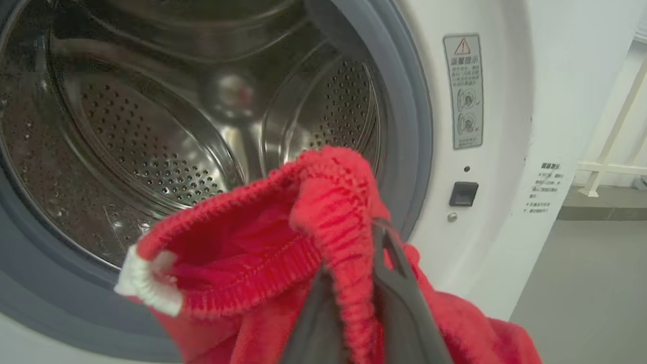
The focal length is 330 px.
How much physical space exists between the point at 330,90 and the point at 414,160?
0.280 metres

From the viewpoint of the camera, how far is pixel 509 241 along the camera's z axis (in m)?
0.252

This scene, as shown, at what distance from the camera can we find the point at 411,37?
7.36 inches

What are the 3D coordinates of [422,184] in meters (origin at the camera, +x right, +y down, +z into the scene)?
(0.072, 0.002, 0.232)

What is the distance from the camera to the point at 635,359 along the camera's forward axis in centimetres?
61.7

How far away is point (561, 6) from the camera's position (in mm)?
174

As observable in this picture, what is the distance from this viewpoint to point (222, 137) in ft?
1.690

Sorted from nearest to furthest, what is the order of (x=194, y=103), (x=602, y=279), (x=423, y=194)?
(x=423, y=194) < (x=194, y=103) < (x=602, y=279)

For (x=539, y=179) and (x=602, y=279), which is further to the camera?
(x=602, y=279)

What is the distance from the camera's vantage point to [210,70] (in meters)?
0.448

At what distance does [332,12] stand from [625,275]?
1.238 meters

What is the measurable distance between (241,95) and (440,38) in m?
0.343

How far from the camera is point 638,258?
3.240 feet

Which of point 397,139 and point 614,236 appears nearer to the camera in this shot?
point 397,139

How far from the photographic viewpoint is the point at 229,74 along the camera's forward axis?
1.485ft

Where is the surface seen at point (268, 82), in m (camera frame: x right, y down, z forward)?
(-0.075, -0.139, 0.461)

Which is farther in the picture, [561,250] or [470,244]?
[561,250]

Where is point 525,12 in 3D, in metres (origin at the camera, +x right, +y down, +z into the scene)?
(0.118, -0.099, 0.174)

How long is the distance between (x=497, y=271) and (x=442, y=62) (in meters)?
0.183

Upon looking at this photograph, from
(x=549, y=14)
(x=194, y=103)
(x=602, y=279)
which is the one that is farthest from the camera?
(x=602, y=279)

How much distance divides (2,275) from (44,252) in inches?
1.58

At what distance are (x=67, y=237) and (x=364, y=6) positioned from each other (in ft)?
0.937

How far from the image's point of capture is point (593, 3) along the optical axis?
178mm
